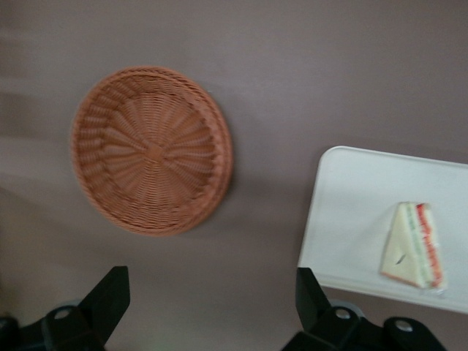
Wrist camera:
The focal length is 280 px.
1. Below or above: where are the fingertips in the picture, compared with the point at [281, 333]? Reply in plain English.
In the picture, the fingertips are above the point at [281, 333].
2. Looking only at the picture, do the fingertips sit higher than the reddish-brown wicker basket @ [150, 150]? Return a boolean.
False.
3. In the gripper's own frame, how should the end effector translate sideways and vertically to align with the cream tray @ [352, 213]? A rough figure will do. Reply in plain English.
To line the gripper up with the cream tray @ [352, 213] in its own frame, it should move 23 cm to the right and 7 cm down.
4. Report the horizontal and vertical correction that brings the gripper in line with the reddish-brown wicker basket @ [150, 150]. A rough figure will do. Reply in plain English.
15 cm to the left and 4 cm up to line up with the reddish-brown wicker basket @ [150, 150].
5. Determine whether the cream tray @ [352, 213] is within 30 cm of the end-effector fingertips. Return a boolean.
False
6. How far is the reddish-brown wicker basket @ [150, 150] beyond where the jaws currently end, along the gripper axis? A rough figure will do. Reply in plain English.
38 cm or so.
